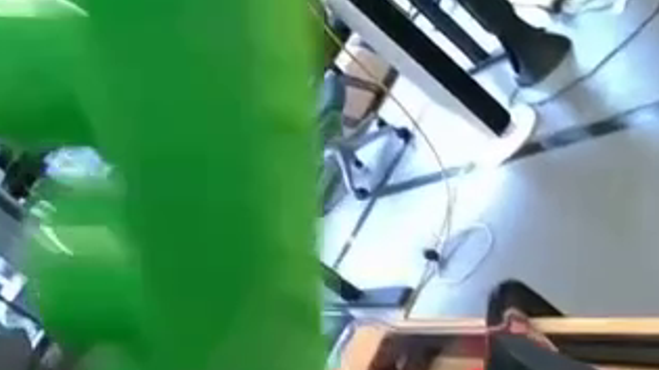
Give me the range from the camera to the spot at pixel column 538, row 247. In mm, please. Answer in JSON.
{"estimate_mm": 2204}

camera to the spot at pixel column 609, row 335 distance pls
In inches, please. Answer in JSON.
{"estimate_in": 21.1}

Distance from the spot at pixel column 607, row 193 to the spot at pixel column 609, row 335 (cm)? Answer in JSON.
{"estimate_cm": 170.5}

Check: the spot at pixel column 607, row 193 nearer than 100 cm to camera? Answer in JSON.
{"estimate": false}

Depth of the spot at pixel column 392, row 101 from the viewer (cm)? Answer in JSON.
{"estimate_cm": 389.3}

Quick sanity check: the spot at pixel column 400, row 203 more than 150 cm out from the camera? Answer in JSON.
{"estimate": true}

